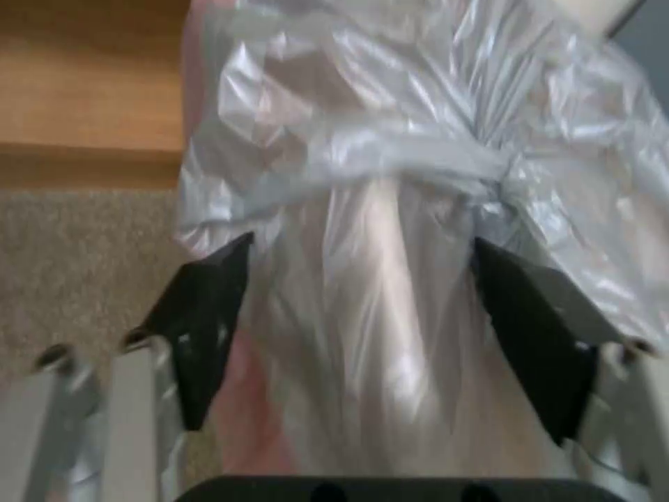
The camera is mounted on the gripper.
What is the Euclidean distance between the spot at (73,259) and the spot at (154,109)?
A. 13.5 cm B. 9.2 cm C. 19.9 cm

A

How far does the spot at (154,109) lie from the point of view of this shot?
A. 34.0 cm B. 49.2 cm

A

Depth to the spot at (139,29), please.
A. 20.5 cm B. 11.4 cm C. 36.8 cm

C

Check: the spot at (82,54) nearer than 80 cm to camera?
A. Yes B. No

A

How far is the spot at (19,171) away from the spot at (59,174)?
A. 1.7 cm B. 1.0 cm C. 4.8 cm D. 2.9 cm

D

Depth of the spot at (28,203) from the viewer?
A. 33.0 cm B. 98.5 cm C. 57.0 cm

A

